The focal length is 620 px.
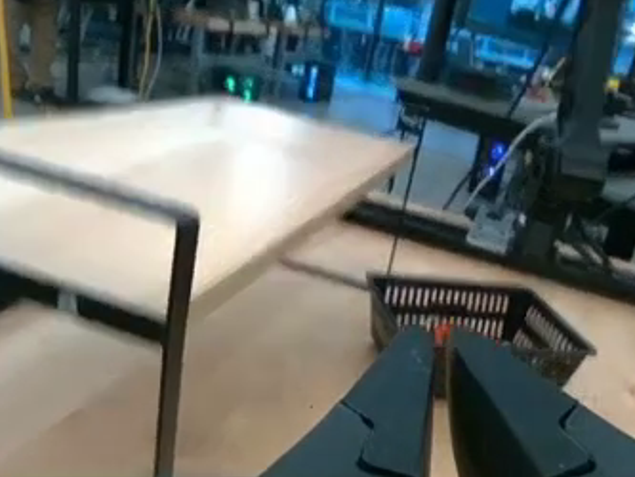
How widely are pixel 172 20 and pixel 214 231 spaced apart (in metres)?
4.061

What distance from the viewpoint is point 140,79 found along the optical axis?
13.453ft

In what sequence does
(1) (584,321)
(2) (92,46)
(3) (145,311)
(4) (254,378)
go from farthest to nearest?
(2) (92,46) → (1) (584,321) → (4) (254,378) → (3) (145,311)

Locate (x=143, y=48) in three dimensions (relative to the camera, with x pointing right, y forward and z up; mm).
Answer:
(-1081, 4010, 1196)

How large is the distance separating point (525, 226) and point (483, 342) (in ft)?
2.227

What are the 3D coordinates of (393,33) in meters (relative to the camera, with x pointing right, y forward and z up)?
(0.501, 3.975, 1.329)

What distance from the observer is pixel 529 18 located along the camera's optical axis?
1199mm

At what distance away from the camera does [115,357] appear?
0.431m

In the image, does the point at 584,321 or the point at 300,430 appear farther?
the point at 584,321

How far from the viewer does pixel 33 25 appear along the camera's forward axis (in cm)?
366.0

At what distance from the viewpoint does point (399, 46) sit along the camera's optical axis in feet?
13.126

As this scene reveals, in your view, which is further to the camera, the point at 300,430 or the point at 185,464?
the point at 300,430

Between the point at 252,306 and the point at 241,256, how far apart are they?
292 millimetres

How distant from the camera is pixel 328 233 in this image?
0.745 meters

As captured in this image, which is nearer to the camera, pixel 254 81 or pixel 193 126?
pixel 193 126

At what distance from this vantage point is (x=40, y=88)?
3775 millimetres

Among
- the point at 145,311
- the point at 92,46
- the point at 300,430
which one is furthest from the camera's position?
the point at 92,46

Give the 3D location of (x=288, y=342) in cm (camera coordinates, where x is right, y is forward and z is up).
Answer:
(-2.1, 48.9, -8.1)

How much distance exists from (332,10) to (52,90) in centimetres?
177.7

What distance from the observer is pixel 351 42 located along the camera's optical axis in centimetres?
404.5

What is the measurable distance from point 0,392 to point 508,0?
42.75 inches

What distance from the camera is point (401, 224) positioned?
0.784 meters

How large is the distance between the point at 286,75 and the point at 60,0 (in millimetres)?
1383
